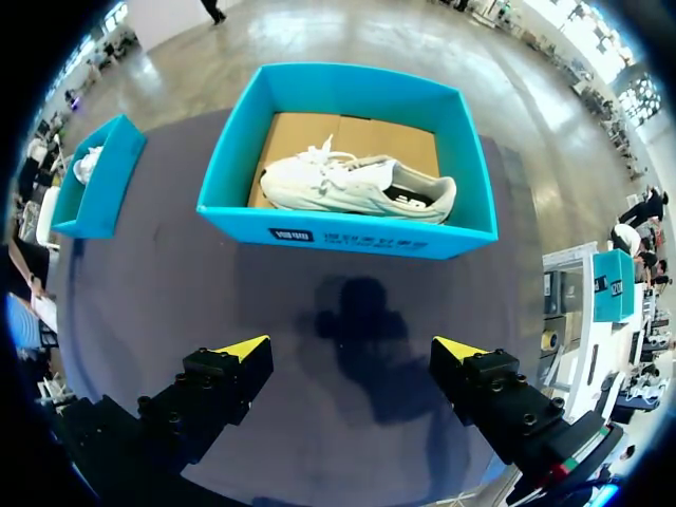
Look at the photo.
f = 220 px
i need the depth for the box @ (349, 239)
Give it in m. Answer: It's 0.289 m away.
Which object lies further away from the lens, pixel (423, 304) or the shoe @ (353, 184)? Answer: That's pixel (423, 304).
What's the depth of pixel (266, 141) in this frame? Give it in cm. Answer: It's roughly 37.2 cm from the lens.
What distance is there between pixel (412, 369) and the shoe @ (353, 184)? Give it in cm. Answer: Somewhere around 30.7 cm.
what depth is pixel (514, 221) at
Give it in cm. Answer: The camera is 41.4 cm from pixel (514, 221).
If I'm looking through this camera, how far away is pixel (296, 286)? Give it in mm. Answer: It's roughly 342 mm from the lens.
